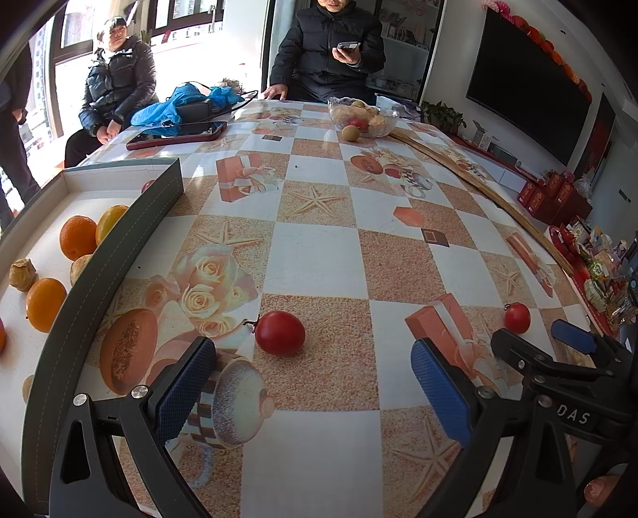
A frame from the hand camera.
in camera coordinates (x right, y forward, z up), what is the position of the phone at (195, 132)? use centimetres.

-17.5, 29.2, 20.9

